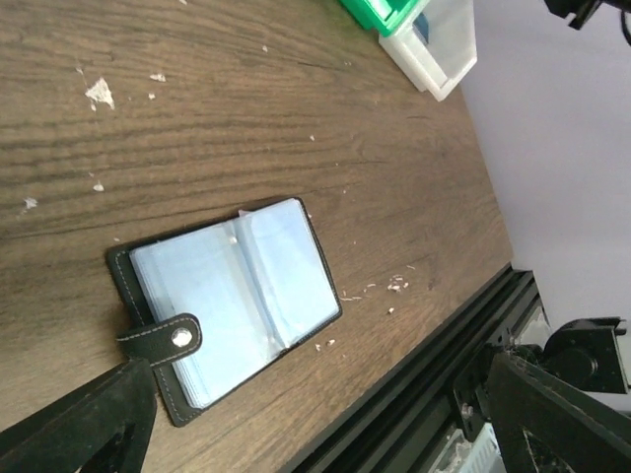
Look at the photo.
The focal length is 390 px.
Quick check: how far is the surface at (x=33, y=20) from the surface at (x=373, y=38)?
0.375 m
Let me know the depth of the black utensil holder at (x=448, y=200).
no black utensil holder visible
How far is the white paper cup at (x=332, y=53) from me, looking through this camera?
no white paper cup visible
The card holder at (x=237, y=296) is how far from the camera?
0.245 m
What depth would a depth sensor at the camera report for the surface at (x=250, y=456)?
0.239 m
